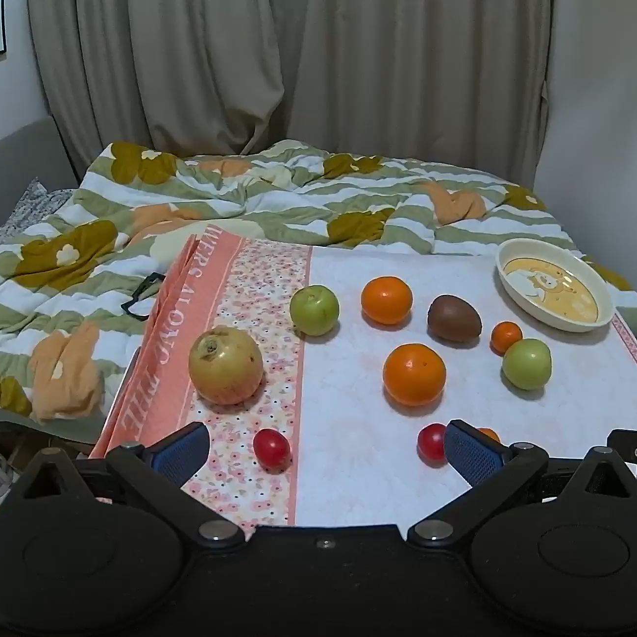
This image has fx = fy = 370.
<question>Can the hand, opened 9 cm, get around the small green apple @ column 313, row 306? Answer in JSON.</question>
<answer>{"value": true}</answer>
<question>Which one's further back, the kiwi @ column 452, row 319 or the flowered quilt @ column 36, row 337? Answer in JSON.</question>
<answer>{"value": "flowered quilt"}</answer>
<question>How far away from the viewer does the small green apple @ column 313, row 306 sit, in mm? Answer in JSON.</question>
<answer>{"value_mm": 373}</answer>
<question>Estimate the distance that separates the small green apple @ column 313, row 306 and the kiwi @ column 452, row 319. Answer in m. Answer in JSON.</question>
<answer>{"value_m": 0.148}</answer>
